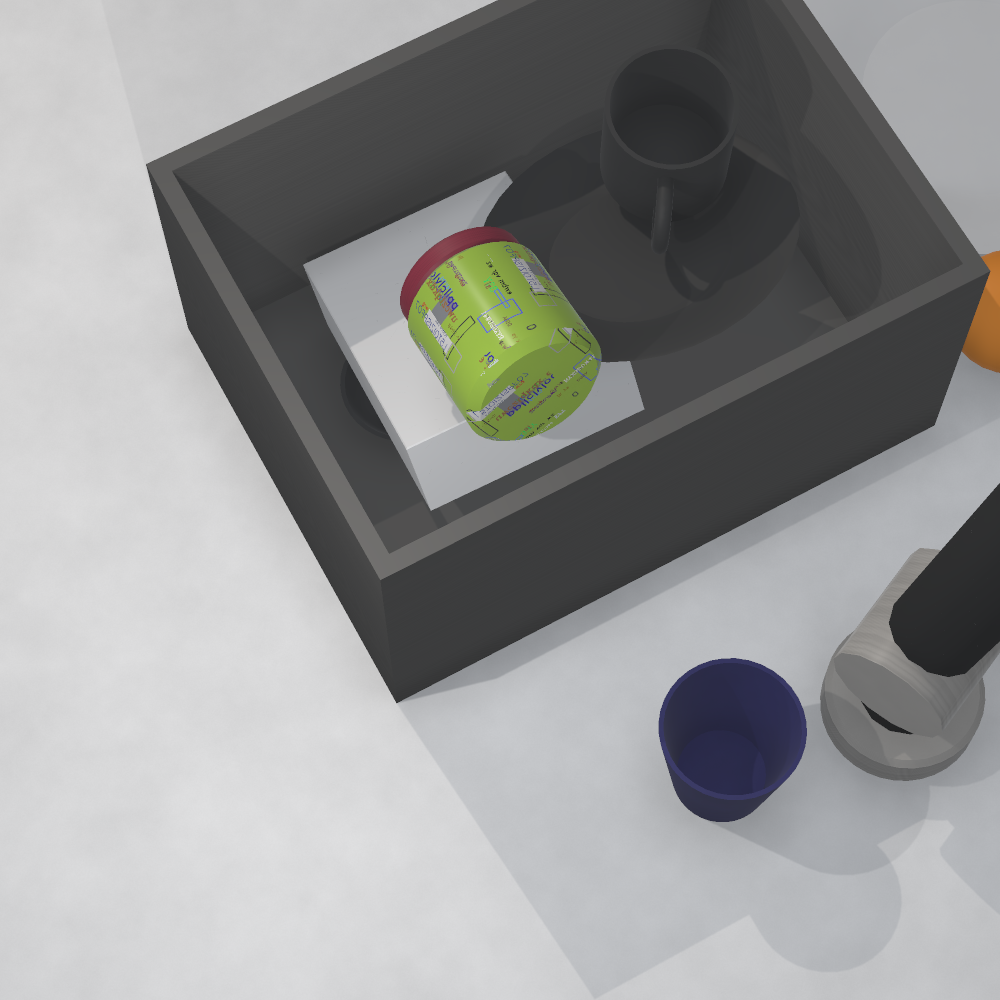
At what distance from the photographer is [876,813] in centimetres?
163.5

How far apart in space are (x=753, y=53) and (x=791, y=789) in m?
0.469

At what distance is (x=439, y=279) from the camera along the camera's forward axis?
1.521m

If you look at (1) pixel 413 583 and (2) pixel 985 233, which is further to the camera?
(2) pixel 985 233

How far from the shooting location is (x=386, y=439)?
1.730m

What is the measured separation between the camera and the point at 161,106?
1830 mm

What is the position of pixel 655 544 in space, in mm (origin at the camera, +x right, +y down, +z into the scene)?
(97, 28, 1653)

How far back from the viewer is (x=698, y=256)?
1618 mm

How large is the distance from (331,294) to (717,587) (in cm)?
31.1

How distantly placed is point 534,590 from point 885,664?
0.750 ft

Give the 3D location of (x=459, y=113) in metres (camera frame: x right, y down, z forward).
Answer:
(-0.026, -0.246, 1.675)

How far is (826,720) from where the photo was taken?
164.2 centimetres

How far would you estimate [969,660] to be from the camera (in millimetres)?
1478

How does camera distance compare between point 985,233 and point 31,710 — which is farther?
point 985,233

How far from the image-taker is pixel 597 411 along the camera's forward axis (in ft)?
5.301

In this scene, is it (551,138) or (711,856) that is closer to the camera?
(711,856)

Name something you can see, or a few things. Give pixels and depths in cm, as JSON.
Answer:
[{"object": "jar", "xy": [499, 334], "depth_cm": 148.8}]

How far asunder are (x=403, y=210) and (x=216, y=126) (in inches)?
6.50
